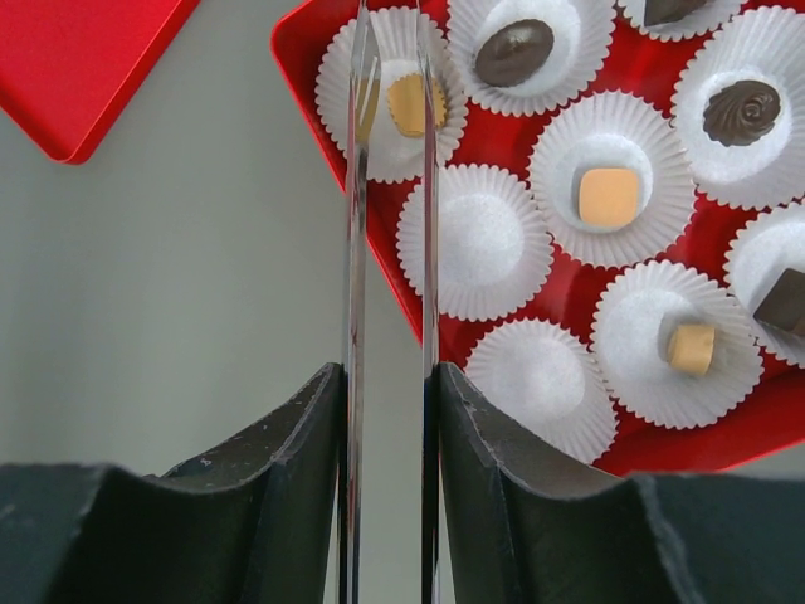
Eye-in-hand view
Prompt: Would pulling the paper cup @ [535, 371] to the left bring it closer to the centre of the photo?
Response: yes

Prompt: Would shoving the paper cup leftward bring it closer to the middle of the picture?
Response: yes

